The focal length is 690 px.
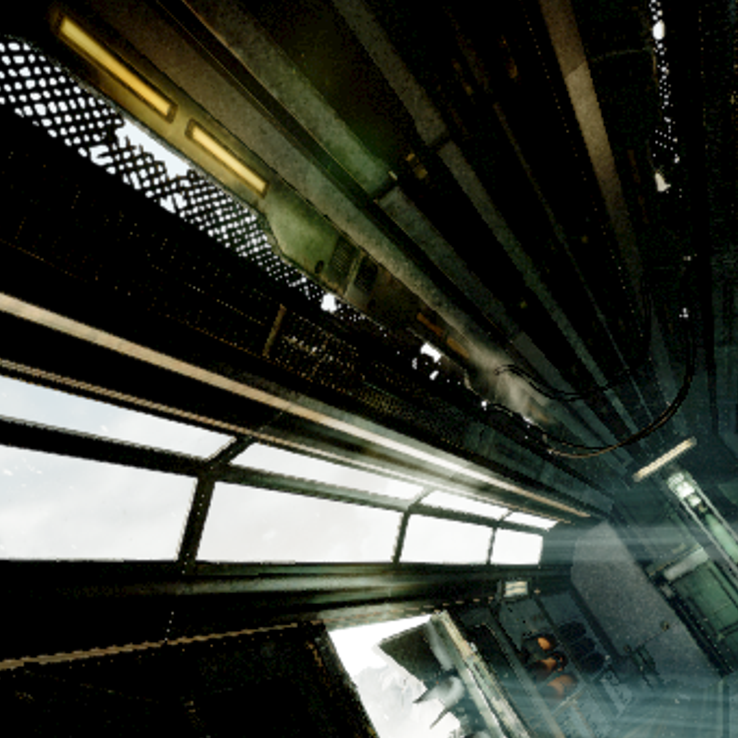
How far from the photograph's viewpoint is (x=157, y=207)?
10.6ft

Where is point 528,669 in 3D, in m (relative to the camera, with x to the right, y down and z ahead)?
(2.49, 4.71, 10.94)

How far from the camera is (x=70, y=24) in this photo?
2686 millimetres

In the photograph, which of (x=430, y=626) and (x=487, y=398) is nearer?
(x=487, y=398)

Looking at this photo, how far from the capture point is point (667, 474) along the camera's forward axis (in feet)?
53.8

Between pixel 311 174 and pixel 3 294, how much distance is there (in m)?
1.88

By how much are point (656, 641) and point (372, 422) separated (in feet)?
44.6

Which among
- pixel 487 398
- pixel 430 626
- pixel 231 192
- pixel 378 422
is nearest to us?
pixel 231 192

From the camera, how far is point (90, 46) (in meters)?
2.77

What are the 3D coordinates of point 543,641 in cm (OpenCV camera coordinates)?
(311, 486, 1246)

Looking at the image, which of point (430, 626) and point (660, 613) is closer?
point (430, 626)

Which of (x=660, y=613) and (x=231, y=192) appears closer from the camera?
(x=231, y=192)

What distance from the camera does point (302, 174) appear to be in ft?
13.1

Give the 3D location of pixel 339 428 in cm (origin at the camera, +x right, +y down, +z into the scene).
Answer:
(-23, 46, 542)

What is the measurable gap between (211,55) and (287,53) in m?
0.42

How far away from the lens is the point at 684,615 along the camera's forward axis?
627 inches

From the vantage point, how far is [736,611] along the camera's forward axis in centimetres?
1550

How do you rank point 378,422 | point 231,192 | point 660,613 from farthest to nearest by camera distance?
point 660,613, point 378,422, point 231,192

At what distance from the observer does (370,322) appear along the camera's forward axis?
5317 mm

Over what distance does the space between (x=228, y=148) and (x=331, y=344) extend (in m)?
1.65

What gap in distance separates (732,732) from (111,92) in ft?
36.9

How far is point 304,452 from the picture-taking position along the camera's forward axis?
5.47 meters

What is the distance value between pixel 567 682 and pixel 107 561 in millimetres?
10367
